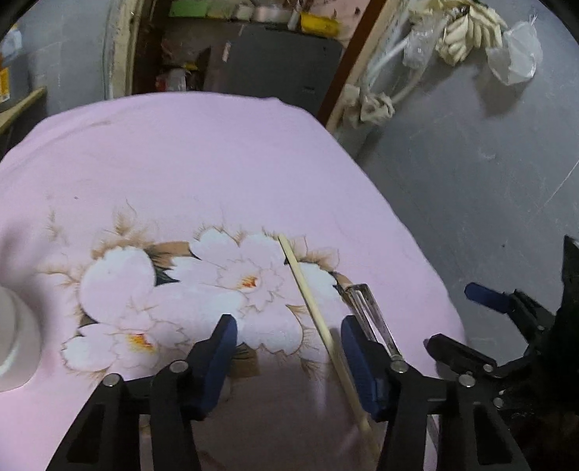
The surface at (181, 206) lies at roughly 16.1 centimeters from the camera.
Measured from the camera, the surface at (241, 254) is 15.3 centimeters away.
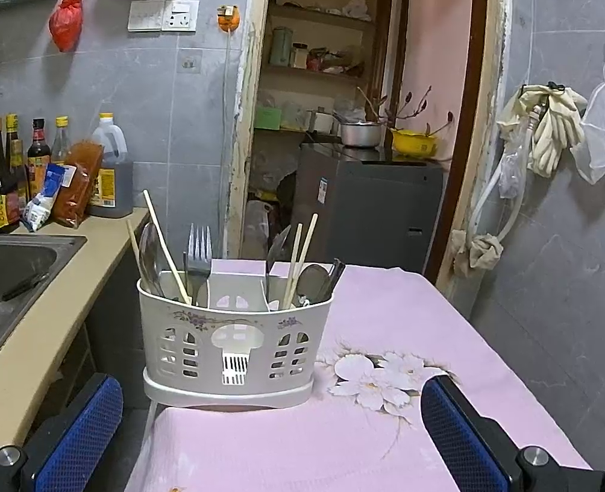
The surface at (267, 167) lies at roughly 216.2 centimeters from the camera.
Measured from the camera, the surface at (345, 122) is 165.6 centimeters away.
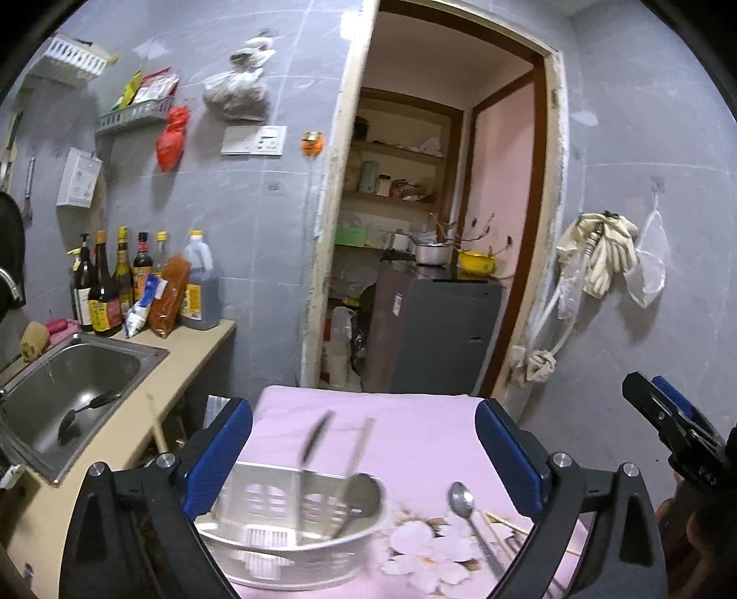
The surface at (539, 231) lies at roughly 80.0 centimeters from the camera.
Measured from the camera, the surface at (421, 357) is 127.3 centimeters away.
